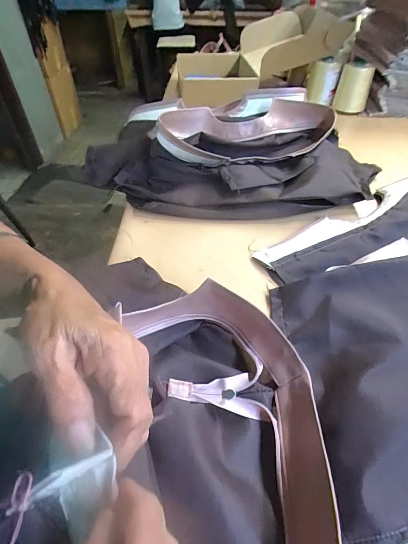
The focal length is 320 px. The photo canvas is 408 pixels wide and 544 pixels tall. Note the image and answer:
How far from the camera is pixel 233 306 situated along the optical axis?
347 mm

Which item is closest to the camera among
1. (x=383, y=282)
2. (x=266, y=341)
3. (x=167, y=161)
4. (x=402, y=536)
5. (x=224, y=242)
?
(x=402, y=536)

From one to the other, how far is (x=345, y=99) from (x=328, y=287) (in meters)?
0.670

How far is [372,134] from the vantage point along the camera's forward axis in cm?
87.0

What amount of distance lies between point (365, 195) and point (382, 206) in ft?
0.116

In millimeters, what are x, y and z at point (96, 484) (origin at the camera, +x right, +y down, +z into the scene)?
(-48, 95, 141)

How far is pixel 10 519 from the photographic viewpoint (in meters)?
0.144

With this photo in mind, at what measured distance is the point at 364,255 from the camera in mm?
456

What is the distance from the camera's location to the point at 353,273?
39.5 centimetres

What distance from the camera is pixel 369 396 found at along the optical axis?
302 millimetres

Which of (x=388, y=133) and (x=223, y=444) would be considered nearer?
(x=223, y=444)

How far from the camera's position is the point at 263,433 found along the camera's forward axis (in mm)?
302

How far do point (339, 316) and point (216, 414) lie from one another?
0.607 feet

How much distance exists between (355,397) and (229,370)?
0.123 meters

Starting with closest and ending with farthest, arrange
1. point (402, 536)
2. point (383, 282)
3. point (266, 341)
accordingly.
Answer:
point (402, 536) → point (266, 341) → point (383, 282)

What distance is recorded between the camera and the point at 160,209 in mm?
534

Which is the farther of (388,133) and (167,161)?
(388,133)

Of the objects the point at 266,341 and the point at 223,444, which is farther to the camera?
the point at 266,341

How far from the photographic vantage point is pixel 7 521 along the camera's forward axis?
0.144 meters

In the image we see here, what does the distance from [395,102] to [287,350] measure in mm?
816

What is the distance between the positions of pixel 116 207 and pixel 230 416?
175.1 cm

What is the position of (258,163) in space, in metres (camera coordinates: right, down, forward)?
(0.108, -0.215, 0.625)

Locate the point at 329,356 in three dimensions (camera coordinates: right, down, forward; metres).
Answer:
(0.139, 0.093, 0.348)
